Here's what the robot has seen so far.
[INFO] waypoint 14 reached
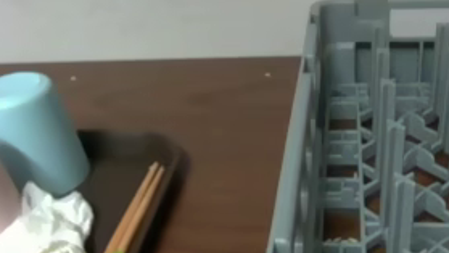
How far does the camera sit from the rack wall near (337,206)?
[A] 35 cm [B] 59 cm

A

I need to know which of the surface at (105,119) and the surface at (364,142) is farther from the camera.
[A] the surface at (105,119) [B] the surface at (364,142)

A

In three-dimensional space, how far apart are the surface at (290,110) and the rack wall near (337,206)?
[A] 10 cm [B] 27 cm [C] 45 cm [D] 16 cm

D

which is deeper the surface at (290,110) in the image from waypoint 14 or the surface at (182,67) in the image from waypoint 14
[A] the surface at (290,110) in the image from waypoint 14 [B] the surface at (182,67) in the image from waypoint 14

B

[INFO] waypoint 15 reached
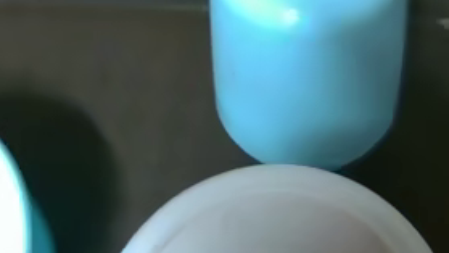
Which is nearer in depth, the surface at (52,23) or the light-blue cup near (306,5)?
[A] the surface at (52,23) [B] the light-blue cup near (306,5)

B

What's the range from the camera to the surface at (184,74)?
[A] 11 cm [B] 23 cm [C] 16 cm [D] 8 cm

B

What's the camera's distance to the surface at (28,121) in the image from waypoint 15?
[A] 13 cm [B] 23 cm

B

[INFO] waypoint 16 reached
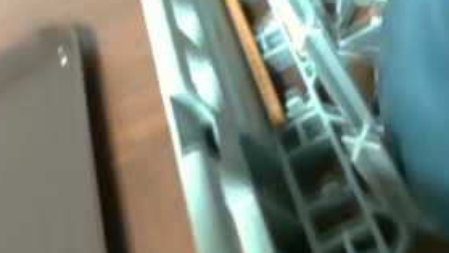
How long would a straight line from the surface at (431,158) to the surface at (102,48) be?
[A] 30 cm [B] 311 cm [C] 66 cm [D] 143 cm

A

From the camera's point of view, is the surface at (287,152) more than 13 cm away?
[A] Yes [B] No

A

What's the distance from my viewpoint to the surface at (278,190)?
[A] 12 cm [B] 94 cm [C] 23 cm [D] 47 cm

C

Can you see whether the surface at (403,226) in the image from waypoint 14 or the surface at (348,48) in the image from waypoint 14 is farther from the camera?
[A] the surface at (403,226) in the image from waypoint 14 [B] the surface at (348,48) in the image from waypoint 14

B

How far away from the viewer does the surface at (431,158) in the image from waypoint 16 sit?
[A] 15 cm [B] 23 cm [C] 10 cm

A

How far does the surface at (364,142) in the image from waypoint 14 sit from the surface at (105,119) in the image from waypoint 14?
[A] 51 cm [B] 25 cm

B

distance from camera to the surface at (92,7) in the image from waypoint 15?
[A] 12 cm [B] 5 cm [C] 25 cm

C

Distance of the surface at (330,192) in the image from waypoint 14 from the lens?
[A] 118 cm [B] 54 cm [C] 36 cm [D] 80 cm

C

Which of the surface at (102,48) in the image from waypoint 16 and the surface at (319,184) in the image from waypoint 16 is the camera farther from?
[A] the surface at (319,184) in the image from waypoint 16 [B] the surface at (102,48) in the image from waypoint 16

B

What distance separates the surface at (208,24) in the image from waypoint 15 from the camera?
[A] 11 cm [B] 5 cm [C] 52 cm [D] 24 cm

D

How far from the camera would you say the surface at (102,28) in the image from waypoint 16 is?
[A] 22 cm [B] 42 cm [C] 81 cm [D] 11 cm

B

